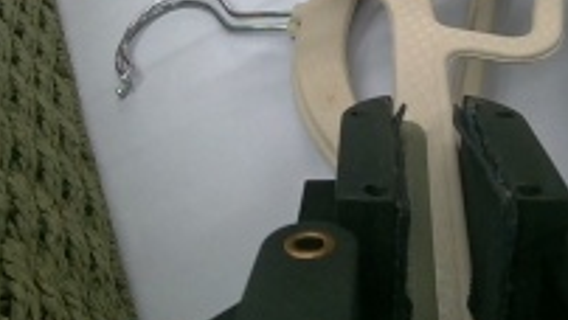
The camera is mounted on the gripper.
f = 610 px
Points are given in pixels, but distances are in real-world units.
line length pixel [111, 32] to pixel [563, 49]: 0.19 m
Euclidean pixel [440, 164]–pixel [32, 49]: 0.19 m
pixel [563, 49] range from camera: 0.19 m
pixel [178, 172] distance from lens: 0.22 m
